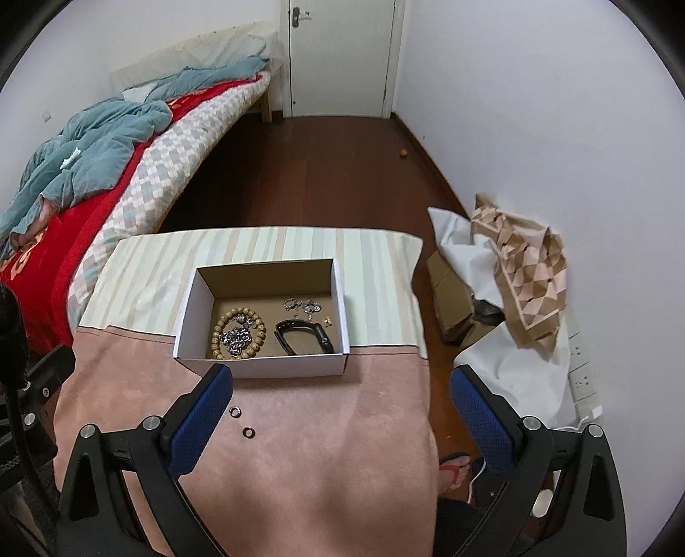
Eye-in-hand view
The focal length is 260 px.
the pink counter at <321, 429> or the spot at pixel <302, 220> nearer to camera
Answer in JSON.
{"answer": "pink counter at <321, 429>"}
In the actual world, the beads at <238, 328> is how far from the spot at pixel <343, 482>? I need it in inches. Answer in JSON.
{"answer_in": 9.0}
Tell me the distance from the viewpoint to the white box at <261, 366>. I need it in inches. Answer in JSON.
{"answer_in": 10.2}
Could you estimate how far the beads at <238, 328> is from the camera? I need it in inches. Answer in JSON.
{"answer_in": 12.7}
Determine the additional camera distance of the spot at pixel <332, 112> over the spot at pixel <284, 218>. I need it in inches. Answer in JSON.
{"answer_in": 31.5}
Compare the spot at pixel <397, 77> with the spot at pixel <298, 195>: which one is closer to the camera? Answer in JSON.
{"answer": "spot at pixel <298, 195>"}
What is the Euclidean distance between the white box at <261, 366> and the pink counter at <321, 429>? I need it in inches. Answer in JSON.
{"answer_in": 3.8}
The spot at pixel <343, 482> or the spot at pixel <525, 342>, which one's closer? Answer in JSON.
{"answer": "spot at pixel <343, 482>"}
